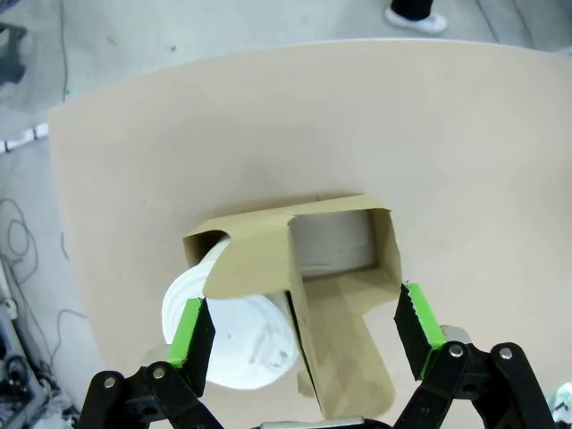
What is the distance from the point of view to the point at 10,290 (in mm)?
1423

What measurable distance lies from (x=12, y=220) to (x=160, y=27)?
4.292ft

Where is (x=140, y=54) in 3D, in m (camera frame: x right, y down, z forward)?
(-0.626, -0.713, 1.179)

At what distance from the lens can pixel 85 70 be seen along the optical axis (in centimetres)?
119.3

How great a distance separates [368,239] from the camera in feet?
1.181

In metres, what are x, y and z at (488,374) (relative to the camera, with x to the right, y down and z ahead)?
(0.064, 0.049, 0.080)

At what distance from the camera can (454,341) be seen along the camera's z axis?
9.1 centimetres

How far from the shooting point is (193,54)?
1.177 meters

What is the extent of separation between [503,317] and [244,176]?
40.6cm

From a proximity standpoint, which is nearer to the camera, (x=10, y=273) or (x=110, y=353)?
(x=110, y=353)

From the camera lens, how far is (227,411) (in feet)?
1.308

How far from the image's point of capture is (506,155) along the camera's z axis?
345 millimetres

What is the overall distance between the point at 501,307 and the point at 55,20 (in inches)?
80.02

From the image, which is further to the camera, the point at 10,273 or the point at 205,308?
the point at 10,273

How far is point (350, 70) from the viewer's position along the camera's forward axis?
333 mm

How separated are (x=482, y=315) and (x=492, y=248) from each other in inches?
3.82

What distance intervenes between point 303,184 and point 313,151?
0.124 feet

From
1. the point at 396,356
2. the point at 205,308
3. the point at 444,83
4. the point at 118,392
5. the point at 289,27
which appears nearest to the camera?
the point at 118,392

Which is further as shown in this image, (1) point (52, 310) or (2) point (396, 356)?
(1) point (52, 310)

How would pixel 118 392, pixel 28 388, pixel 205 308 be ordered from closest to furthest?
pixel 118 392 < pixel 205 308 < pixel 28 388

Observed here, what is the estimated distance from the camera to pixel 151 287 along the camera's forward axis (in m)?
0.372

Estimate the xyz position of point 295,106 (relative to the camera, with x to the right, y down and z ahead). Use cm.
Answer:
(1.0, -12.3, 34.0)

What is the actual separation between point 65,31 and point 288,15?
111.4 centimetres
